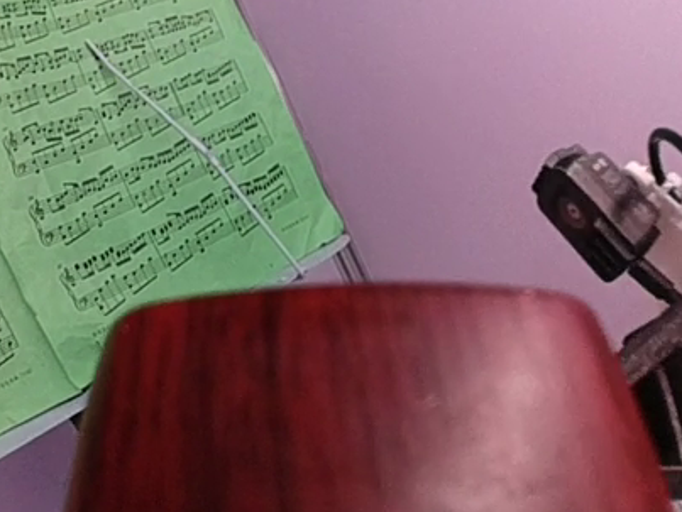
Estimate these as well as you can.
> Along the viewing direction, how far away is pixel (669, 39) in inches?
approx. 20.1 in
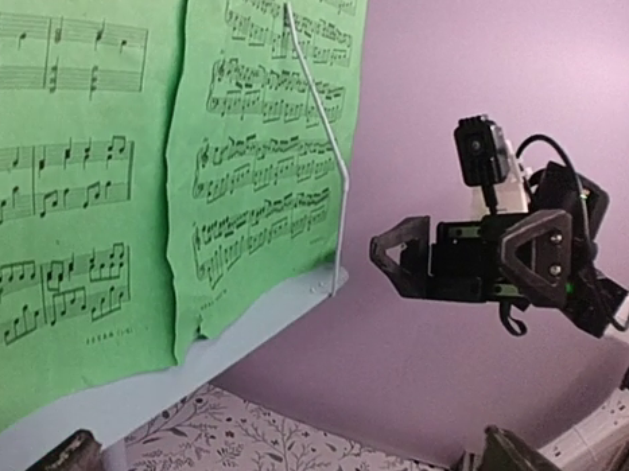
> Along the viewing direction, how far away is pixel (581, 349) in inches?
approx. 26.1 in
